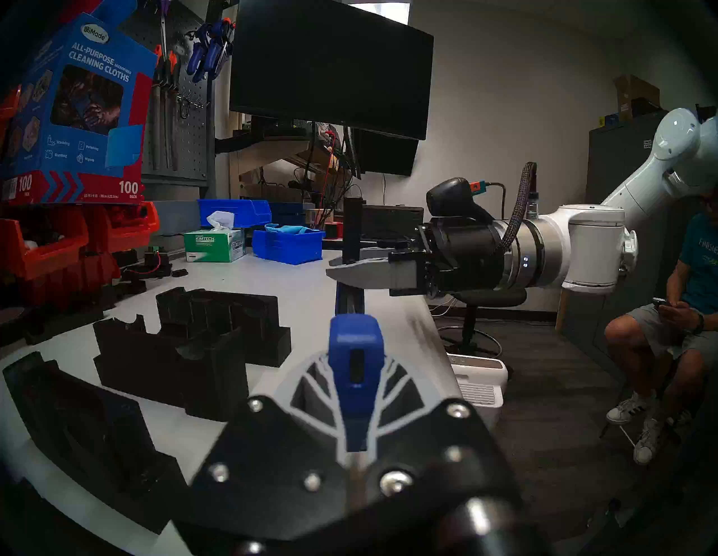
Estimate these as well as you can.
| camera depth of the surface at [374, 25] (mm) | 686 |
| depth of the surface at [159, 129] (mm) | 569 |
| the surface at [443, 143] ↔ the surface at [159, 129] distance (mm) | 2389 |
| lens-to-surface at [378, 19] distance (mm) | 685 |
